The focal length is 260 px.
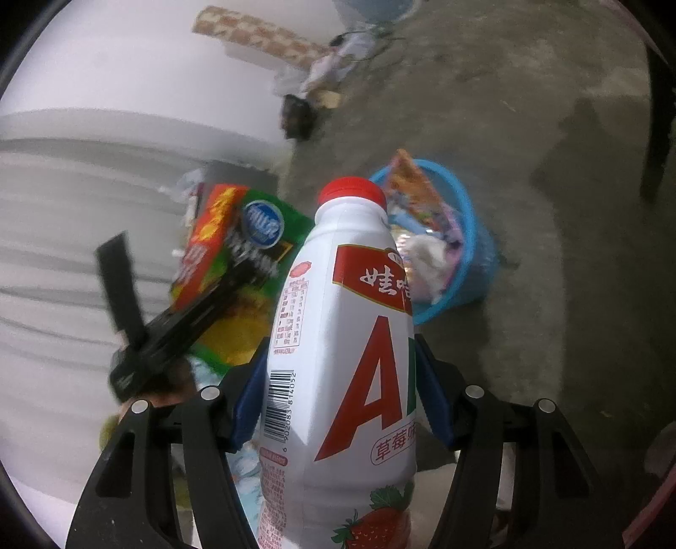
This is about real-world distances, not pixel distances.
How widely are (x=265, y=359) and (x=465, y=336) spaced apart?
0.455m

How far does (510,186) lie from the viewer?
0.406 meters

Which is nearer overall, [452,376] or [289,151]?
[452,376]

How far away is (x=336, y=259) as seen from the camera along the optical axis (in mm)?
95

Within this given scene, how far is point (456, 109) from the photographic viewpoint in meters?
0.499

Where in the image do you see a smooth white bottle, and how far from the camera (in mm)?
[342,380], 73 mm

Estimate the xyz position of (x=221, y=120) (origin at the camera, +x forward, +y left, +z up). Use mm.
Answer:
(1052, 635, 817)

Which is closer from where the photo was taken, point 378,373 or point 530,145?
point 378,373

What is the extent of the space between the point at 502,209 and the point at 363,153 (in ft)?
1.612

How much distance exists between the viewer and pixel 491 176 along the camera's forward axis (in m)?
0.438

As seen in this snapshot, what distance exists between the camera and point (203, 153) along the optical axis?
124.1 centimetres

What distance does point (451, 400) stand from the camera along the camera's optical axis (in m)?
0.070

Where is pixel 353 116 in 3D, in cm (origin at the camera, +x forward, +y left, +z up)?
(82.0, -3.1, 59.2)

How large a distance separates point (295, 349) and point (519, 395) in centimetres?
45.4

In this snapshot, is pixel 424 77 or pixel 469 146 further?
pixel 424 77

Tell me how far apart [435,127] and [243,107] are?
112.2 cm

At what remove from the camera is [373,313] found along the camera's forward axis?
0.086m

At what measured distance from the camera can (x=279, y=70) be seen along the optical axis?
1075 millimetres
